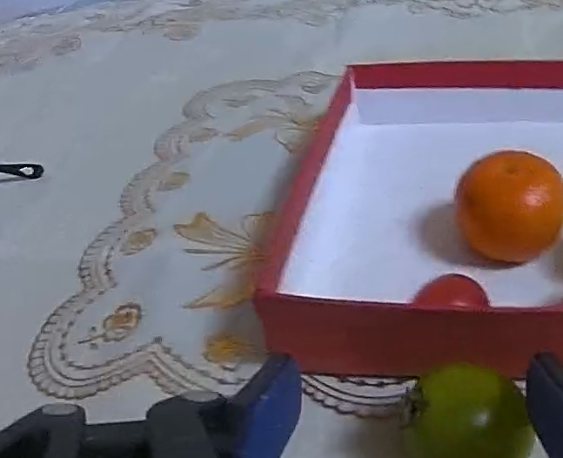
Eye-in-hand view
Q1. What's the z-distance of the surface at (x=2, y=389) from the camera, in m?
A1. 0.224 m.

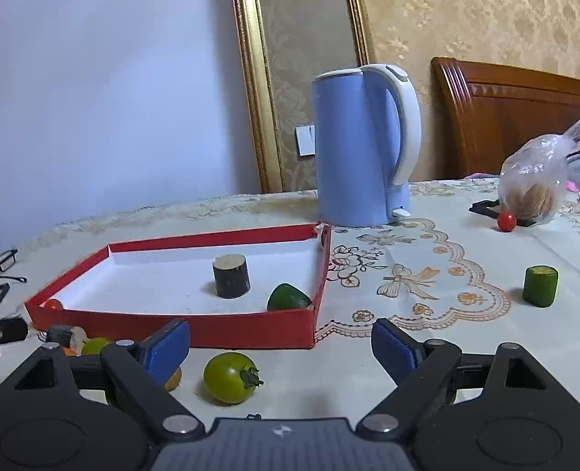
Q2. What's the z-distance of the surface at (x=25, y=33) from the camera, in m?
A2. 0.845 m.

